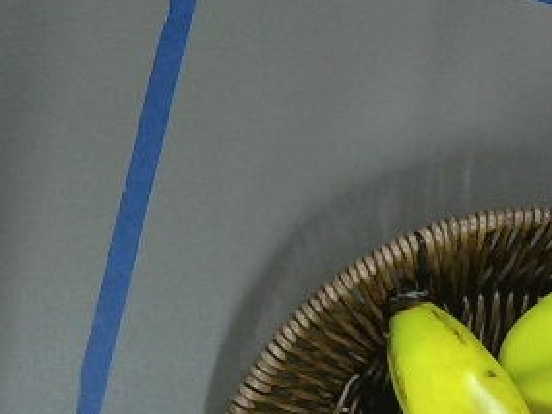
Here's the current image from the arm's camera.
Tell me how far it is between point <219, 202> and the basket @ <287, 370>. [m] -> Around 0.065 m, point to point.
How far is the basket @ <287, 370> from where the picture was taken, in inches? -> Roughly 12.4 in.
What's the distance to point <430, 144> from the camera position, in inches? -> It's about 13.4 in away.
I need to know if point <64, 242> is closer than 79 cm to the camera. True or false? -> true
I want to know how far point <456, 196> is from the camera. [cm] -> Looks like 34.5 cm.
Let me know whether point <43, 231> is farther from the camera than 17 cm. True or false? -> true
